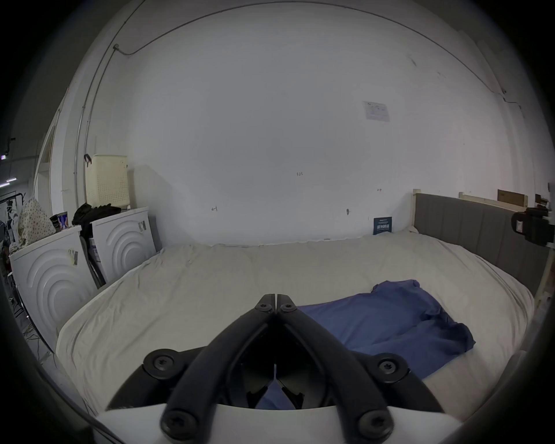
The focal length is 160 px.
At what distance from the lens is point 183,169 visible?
112.2cm

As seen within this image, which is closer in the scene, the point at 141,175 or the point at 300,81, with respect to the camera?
the point at 300,81

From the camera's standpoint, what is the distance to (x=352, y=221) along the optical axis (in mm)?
1145

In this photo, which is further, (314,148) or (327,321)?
(314,148)

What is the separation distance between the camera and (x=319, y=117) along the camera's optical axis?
0.998 meters

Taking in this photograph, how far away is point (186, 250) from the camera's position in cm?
101.0

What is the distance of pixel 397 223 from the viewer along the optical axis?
1125 millimetres

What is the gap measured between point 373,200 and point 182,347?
1354mm

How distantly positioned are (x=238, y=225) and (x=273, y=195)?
0.339m

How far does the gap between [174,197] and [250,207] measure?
0.657 meters

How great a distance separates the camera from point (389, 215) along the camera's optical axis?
1118mm

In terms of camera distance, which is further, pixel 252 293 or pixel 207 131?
pixel 207 131

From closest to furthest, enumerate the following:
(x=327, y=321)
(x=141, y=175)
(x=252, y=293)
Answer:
(x=327, y=321)
(x=252, y=293)
(x=141, y=175)

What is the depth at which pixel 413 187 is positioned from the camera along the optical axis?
1055mm

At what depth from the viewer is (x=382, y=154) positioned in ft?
3.366

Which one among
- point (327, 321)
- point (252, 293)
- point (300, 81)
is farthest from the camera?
point (300, 81)

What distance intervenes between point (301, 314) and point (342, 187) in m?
1.153

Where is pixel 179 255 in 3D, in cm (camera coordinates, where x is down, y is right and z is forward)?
(20.9, -63.6, 93.5)

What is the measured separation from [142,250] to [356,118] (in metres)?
1.920

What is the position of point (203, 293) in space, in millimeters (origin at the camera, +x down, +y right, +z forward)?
(271, -285, 558)

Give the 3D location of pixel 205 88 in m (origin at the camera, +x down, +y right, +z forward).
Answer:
(-1.088, -0.590, 0.958)

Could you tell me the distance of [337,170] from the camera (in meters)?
1.077

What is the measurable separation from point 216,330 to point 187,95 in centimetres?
160.7
